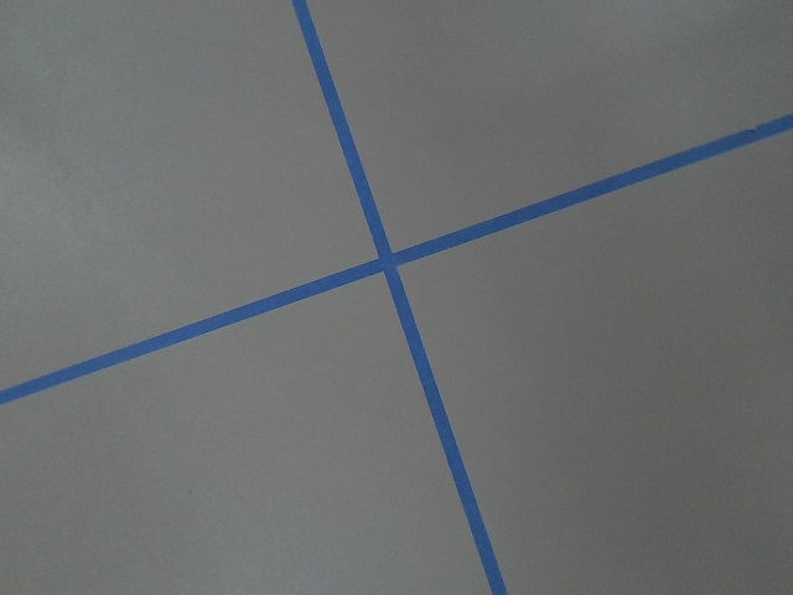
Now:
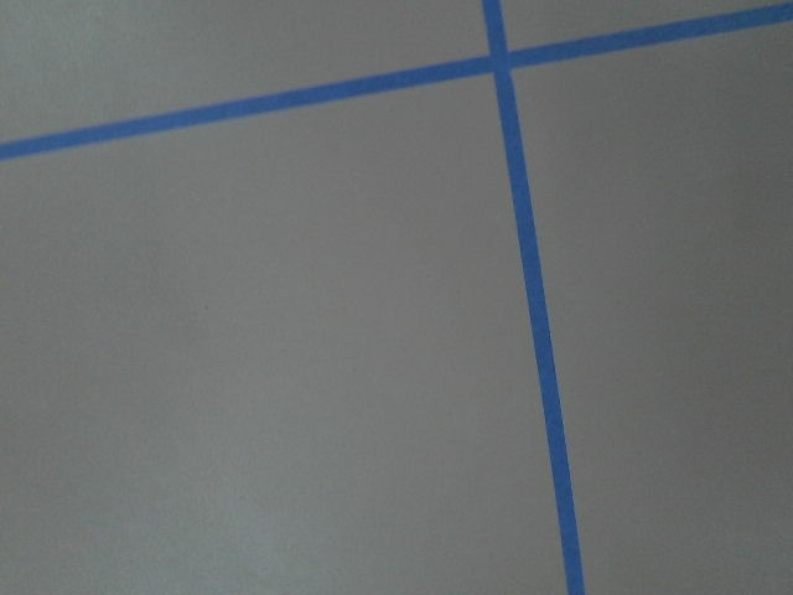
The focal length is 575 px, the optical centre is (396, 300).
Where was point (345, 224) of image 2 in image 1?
[288, 403]
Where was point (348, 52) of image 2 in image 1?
[271, 271]
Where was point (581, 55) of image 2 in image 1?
[447, 244]
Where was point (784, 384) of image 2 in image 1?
[667, 478]
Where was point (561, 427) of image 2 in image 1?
[491, 543]
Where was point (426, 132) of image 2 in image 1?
[339, 321]
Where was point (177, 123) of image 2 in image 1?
[148, 345]
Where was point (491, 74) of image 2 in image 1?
[382, 273]
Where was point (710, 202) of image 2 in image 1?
[571, 340]
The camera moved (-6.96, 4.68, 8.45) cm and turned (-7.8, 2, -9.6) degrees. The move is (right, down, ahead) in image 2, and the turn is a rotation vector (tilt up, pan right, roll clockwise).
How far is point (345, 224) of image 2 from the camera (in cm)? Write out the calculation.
Match in image 1: (288, 403)
Lens distortion: small
Without the rotation = (288, 403) rotated by (7.8, -2, 9.6) degrees = (260, 304)
Parallax in x = 260 - 345 = -85 px
Pixels from centre = 260 - 396 = -136 px
Depth = (focal length · move right - pixels from centre · move ahead) / parallax = (575 · (-6.96) - (-136) · 8.45) / (-85) = (-4002 - (-1149.2)) / (-85) = -2852.8 / (-85) = 33.6 cm
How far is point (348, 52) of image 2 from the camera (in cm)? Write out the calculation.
Match in image 1: (271, 271)
Lens distortion: small
Without the rotation = (271, 271) rotated by (7.8, -2, 9.6) degrees = (261, 168)
Parallax in y = 168 - 52 = 116 px
Pixels from centre = 168 - 300 = -132 px
Depth = (focal length · move down - pixels from centre · move ahead) / parallax = (575 · 4.68 - (-132) · 8.45) / 116 = (2691 - (-1115.4)) / 116 = 3806.4 / 116 = 32.8 cm
